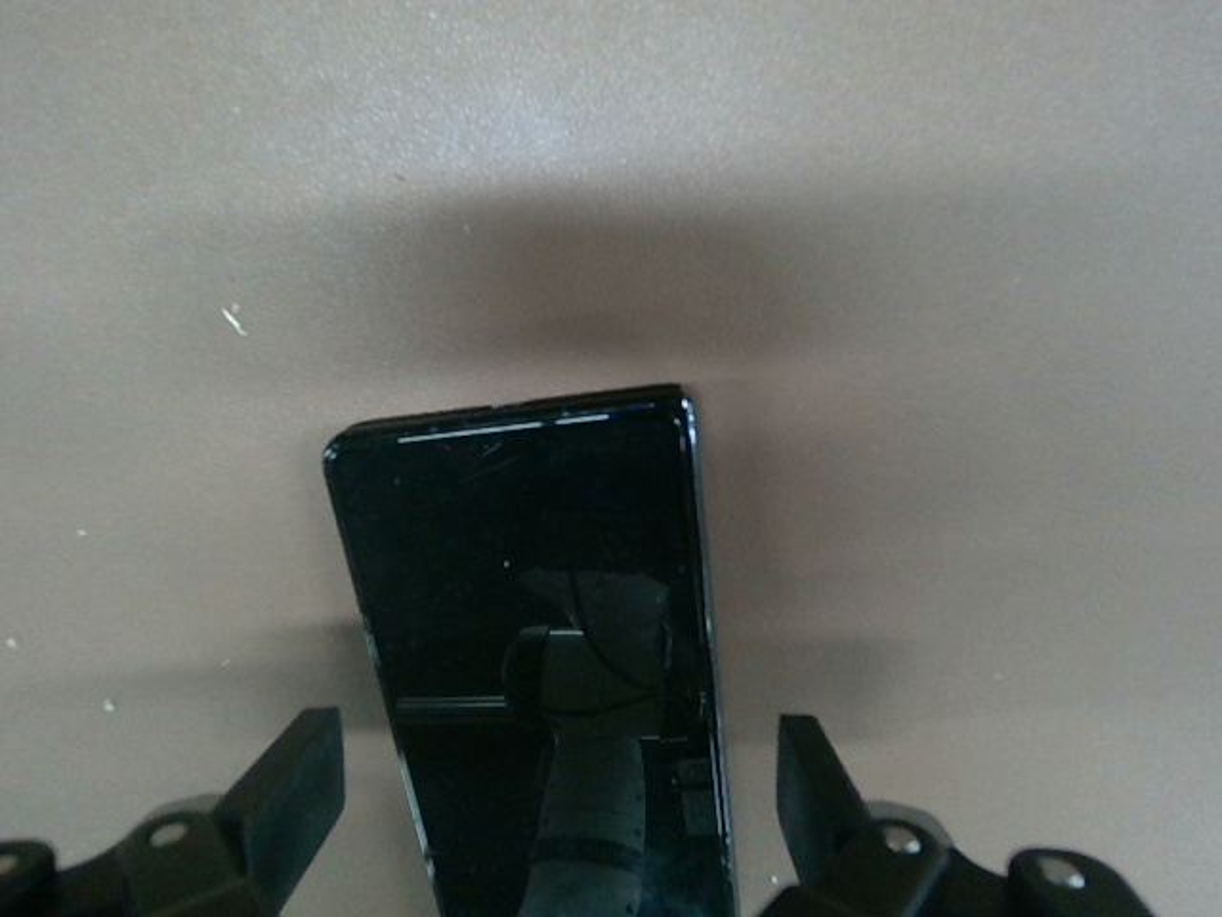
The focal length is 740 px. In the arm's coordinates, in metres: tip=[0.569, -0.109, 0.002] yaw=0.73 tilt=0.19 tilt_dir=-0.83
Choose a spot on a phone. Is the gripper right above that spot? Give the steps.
Phone: at (524, 539)
Where the gripper would land: (567, 730)
Offset right in the picture ≈ -0.007 m
Offset up in the picture ≈ 0.048 m
Picture right, in the arm's axes = (cos(yaw), sin(yaw)) = (cos(0.73), sin(0.73)) = (0.745, 0.667)
Picture up, in the arm's axes = (-sin(yaw), cos(yaw)) = (-0.667, 0.745)
Move = offset right × picture right + offset up × picture up = -0.007 × (0.745, 0.667) + 0.048 × (-0.667, 0.745) = (-0.037, 0.031) m
New position = tip + move = (0.569, -0.109) + (-0.037, 0.031) = (0.532, -0.078) m
Length of the move = √((-0.037)² + 0.031²) = 0.048 m
Lined up (within 0.02 m)? 0.048 ≥ 0.02, so no
